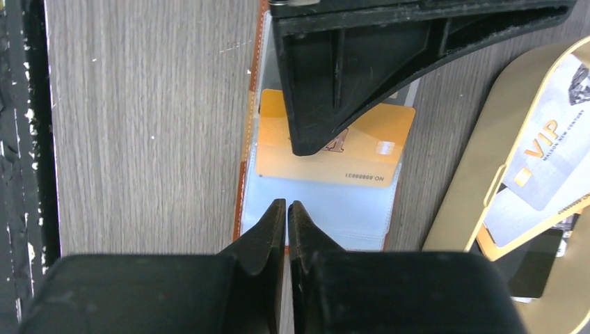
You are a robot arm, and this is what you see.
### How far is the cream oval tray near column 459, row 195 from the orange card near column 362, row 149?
About 70 millimetres.

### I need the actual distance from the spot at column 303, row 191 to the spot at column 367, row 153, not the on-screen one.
About 44 millimetres.

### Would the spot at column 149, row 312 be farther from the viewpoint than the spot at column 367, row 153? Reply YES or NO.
NO.

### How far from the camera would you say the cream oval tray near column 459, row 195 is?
About 188 millimetres.

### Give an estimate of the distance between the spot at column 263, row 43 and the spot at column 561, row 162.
About 202 millimetres.

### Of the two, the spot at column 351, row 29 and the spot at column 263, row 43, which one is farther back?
The spot at column 263, row 43.

